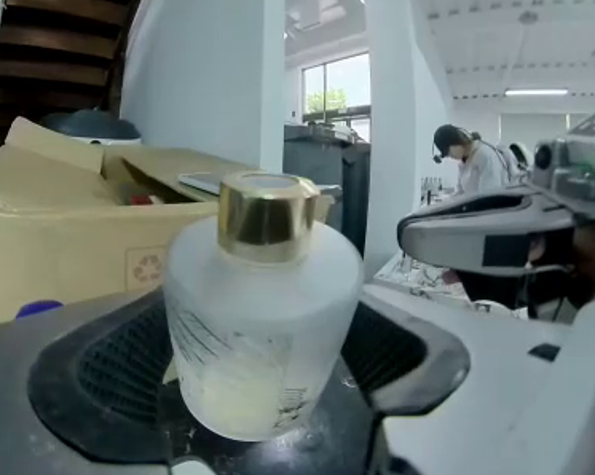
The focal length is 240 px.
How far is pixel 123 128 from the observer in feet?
2.732

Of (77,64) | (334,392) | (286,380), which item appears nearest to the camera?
(286,380)

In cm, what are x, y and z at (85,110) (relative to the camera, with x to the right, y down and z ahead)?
(-88.9, -49.4, 67.0)

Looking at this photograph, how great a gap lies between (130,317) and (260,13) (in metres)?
0.786

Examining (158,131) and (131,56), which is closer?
(158,131)

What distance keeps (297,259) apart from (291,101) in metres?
6.934

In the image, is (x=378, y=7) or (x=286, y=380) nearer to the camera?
(x=286, y=380)

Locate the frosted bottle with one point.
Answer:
(262, 313)

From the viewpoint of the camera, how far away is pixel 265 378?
0.091 meters

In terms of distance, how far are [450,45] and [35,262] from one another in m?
4.041

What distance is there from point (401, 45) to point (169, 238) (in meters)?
1.410

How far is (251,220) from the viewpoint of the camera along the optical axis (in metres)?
0.075

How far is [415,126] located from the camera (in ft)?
3.518

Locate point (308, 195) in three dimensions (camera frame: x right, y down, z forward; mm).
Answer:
(4, -14, 83)

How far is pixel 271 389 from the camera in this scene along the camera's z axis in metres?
0.097

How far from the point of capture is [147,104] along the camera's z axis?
105.0 cm

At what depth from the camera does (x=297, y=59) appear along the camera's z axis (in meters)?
5.389

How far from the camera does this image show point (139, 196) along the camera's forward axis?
496mm
